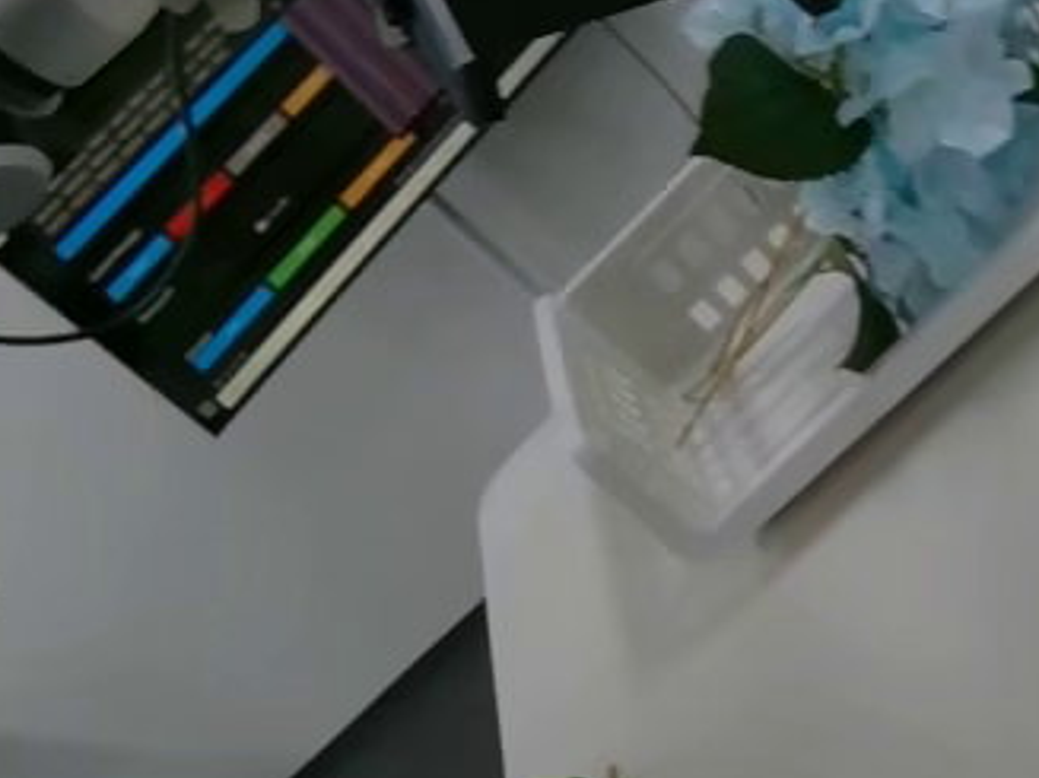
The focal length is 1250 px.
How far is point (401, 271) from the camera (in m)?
2.38
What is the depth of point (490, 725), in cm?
242.7
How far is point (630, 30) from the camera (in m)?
2.21
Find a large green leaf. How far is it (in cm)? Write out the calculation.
Pixel: (757, 109)
Endpoints: (709, 87), (860, 154)
Span in pixels = √((860 − 709)² + (154 − 87)²) = 165 px
Actual span ≈ 8.1 cm
Depth = focal length × actual span ÷ span in pixels = 1250 × 8.1 ÷ 165 = 61.4 cm
